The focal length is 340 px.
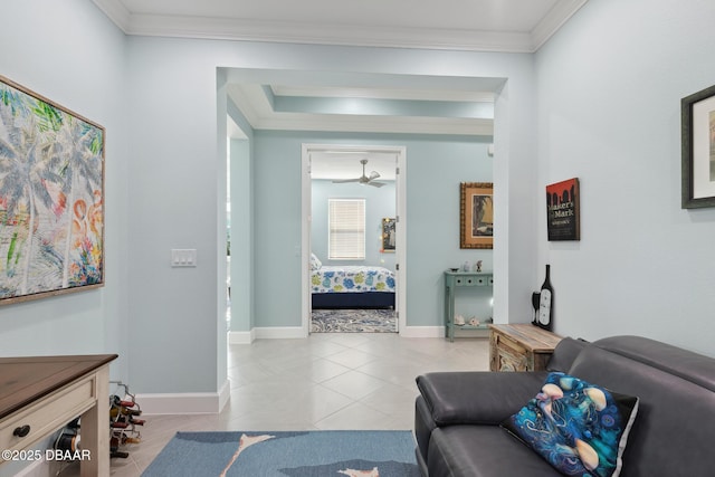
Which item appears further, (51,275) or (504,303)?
(504,303)

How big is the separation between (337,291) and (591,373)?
4.81 meters

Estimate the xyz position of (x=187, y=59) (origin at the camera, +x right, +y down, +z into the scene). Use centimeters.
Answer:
(-125, -131, 249)

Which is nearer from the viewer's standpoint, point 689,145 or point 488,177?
point 689,145

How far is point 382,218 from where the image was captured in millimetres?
8797

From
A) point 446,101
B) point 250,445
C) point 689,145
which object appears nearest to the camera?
point 689,145

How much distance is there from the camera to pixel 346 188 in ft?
28.7

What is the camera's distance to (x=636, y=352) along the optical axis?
1375mm

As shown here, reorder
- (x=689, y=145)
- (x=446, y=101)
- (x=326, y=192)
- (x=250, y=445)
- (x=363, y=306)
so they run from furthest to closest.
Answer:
(x=326, y=192) > (x=363, y=306) > (x=446, y=101) > (x=250, y=445) > (x=689, y=145)

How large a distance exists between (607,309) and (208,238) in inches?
103

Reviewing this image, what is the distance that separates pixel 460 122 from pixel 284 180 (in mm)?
2342

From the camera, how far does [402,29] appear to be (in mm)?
2545

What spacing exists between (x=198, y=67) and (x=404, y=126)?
8.39 feet

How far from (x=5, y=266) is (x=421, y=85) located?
9.23 ft

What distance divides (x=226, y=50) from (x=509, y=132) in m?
2.24

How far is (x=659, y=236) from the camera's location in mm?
1592

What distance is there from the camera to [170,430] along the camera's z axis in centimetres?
226

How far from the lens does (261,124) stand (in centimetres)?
423

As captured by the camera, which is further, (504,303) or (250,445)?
(504,303)

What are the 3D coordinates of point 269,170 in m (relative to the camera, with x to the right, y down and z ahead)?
(-1.11, -0.86, 4.30)

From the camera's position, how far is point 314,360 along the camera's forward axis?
11.7 feet

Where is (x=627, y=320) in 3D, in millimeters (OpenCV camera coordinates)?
(1412, 427, 1777)

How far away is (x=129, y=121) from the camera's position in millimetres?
2471
